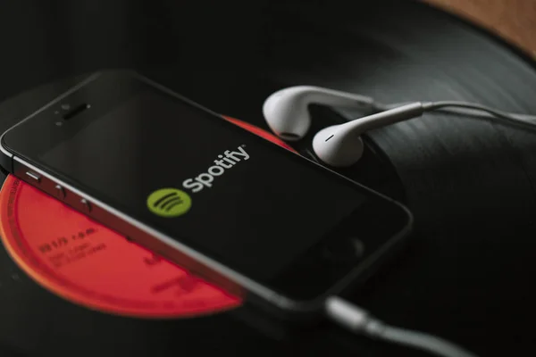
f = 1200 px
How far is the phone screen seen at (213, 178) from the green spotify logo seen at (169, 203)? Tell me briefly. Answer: Just about 16mm.
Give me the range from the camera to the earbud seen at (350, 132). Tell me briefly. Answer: Close to 363mm.
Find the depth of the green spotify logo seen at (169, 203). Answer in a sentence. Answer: It's about 337mm away.
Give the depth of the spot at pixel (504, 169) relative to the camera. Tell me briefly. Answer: Maybe 368mm.
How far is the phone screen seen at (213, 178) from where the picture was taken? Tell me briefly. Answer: Somewhere near 346mm.
